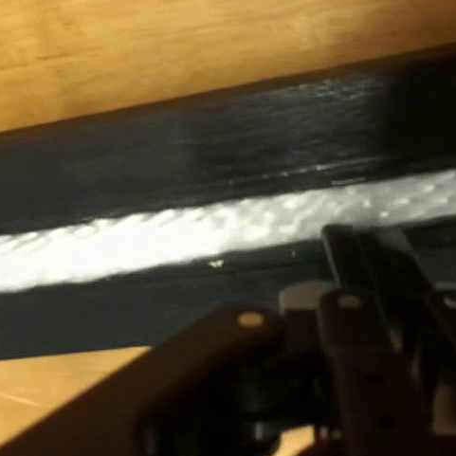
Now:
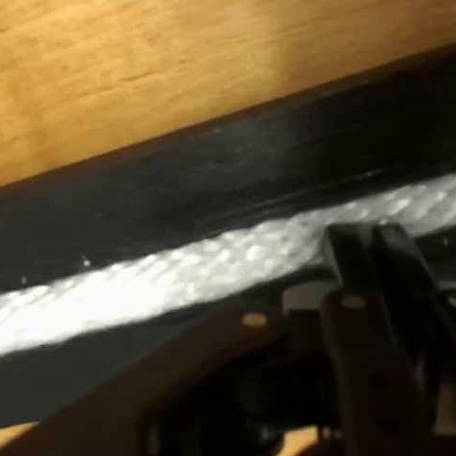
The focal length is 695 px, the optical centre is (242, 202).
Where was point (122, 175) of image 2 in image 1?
[2, 161]
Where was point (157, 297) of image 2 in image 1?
[31, 272]
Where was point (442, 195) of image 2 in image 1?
[284, 214]
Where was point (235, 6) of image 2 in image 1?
[144, 1]
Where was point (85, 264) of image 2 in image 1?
out of view
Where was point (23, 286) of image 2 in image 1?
out of view
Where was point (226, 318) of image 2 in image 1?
on the gripper
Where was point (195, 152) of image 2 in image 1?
[67, 148]
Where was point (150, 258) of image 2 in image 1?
[25, 237]
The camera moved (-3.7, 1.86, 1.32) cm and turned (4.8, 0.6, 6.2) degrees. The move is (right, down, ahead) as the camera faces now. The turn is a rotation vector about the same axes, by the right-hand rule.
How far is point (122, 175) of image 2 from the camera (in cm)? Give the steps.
In image 1: (2, 161)
Lens distortion: small
Corrected for the turn = (2, 161) rotated by (-4.8, -0.6, -6.2) degrees = (-6, 246)
Parallax in x = -6 - 122 = -128 px
Pixels from centre = -6 - 242 = -248 px
Depth = (focal length * move right - pixels from centre * move ahead) / parallax = (695 * (-3.7) - (-248) * 1.32) / (-128) = (-2571.5 - (-327.36)) / (-128) = -2244.14 / (-128) = 17.5 cm
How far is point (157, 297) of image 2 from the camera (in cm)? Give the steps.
In image 1: (31, 272)
Lens distortion: small
Corrected for the turn = (31, 272) rotated by (-4.8, -0.6, -6.2) degrees = (32, 355)
Parallax in x = 32 - 157 = -125 px
Pixels from centre = 32 - 242 = -210 px
Depth = (focal length * move right - pixels from centre * move ahead) / parallax = (695 * (-3.7) - (-210) * 1.32) / (-125) = (-2571.5 - (-277.2)) / (-125) = -2294.3 / (-125) = 18.4 cm
